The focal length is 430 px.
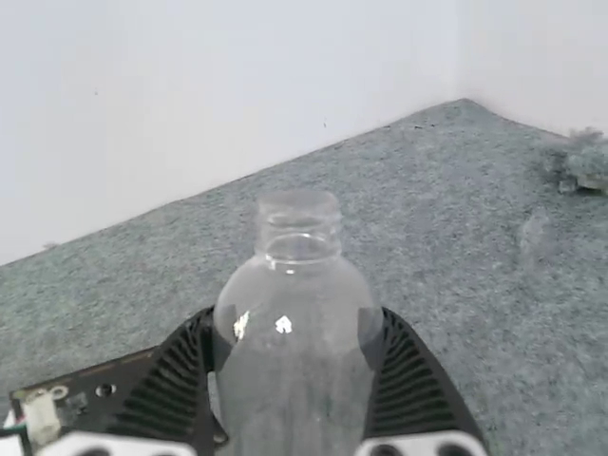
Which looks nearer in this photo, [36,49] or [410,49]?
[36,49]

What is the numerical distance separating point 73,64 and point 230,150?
0.579 ft

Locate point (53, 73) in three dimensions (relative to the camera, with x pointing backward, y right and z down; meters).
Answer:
(-0.405, -0.245, -0.147)

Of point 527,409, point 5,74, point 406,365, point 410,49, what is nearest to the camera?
point 406,365

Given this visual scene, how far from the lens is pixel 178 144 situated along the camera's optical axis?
484 mm

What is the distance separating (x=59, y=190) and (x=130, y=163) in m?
0.077

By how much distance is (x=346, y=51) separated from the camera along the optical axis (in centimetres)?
50.8

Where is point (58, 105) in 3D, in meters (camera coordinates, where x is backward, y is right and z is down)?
(-0.420, -0.249, -0.120)

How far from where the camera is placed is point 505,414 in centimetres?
21.7

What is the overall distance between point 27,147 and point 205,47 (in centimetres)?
20.4

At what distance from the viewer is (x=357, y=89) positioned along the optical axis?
0.536 metres

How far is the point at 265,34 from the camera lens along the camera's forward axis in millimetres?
464

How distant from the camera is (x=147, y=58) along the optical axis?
431 mm

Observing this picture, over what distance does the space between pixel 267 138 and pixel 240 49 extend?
0.104 m

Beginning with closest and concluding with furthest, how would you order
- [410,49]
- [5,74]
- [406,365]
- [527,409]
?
[406,365]
[527,409]
[5,74]
[410,49]

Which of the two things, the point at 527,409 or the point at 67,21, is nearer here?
the point at 527,409

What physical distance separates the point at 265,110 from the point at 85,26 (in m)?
0.194

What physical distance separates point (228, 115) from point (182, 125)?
0.052 metres

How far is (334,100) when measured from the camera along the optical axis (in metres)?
0.531

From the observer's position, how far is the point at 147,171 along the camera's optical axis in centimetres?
48.4

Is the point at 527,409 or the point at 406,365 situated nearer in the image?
the point at 406,365

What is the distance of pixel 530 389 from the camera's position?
0.226 meters

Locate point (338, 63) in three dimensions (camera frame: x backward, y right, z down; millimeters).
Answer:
(-510, 31, -197)
